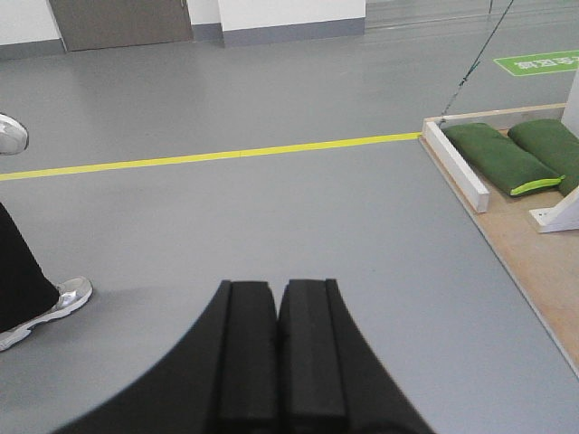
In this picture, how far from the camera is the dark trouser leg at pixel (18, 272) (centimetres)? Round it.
Approximately 116 cm.
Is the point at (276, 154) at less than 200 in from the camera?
Yes.
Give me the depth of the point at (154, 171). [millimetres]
Approximately 1935 mm.
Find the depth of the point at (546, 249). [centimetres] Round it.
Approximately 130 cm.
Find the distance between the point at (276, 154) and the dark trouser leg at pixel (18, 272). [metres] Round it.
Approximately 1.09 m.
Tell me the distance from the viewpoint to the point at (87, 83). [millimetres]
Approximately 2891 mm.
